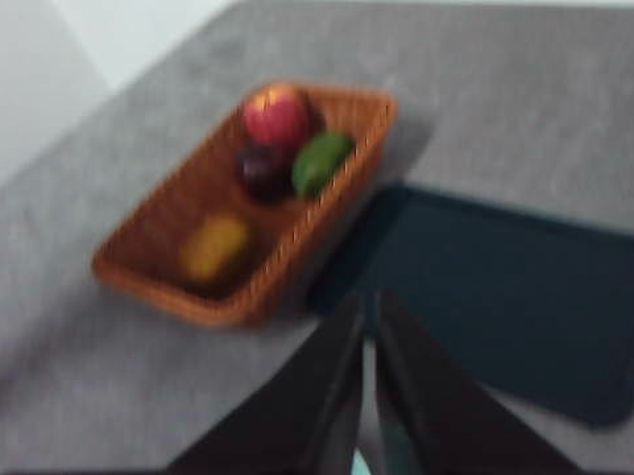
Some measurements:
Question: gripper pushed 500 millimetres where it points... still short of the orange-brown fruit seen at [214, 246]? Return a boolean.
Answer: False

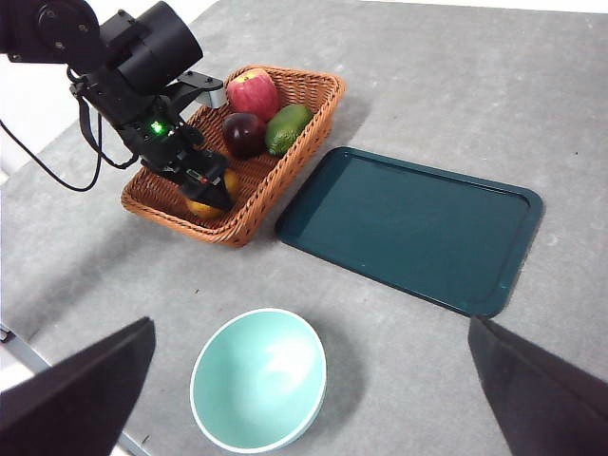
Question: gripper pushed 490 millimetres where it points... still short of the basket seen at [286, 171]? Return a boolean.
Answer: False

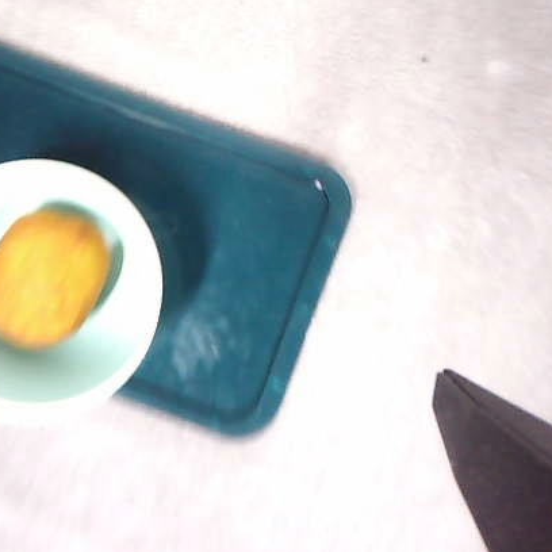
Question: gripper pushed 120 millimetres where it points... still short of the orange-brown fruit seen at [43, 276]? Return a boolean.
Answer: True

